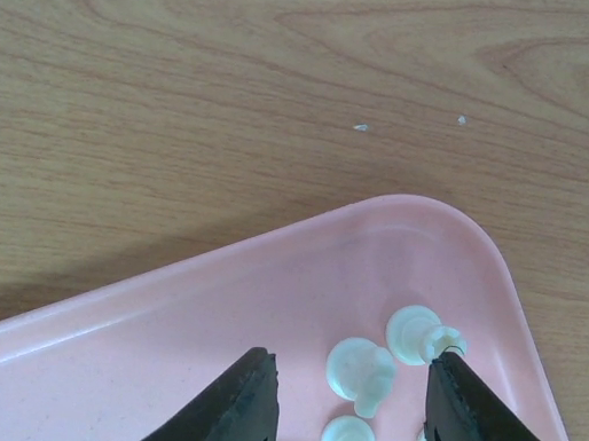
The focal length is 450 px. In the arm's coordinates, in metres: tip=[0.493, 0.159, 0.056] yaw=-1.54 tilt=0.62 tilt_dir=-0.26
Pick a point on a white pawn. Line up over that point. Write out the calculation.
White pawn: pixel (347, 436)
Going straight down, the gripper lands at: (332, 350)
Gap right in the image ≈ 0.003 m
Gap up in the image ≈ -0.023 m
Image right, in the arm's axes = (cos(yaw), sin(yaw)) = (cos(-1.54), sin(-1.54)) = (0.031, -1.000)
Image up, in the arm's axes = (-sin(yaw), cos(yaw)) = (1.000, 0.031)
Move = gap right · image right + gap up · image up = 0.003 · (0.031, -1.000) + (-0.023) · (1.000, 0.031) = (-0.023, -0.004) m
Goal = tip + move = (0.493, 0.159) + (-0.023, -0.004) = (0.470, 0.155) m
Distance to move = √((-0.023)² + (-0.004)²) = 0.023 m
Lined up before the move (within 0.02 m)? 0.023 ≥ 0.02, so no
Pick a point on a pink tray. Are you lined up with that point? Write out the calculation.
Pink tray: pixel (93, 368)
Going straight down, the gripper lands at: (332, 350)
Gap right in the image ≈ -0.066 m
Gap up in the image ≈ -0.004 m
Image right, in the arm's axes = (cos(yaw), sin(yaw)) = (cos(-1.54), sin(-1.54)) = (0.031, -1.000)
Image up, in the arm's axes = (-sin(yaw), cos(yaw)) = (1.000, 0.031)
Move = gap right · image right + gap up · image up = -0.066 · (0.031, -1.000) + (-0.004) · (1.000, 0.031) = (-0.006, 0.066) m
Goal = tip + move = (0.493, 0.159) + (-0.006, 0.066) = (0.487, 0.225) m
Distance to move = √((-0.006)² + 0.066²) = 0.066 m
Lined up (within 0.02 m)? 0.066 ≥ 0.02, so no
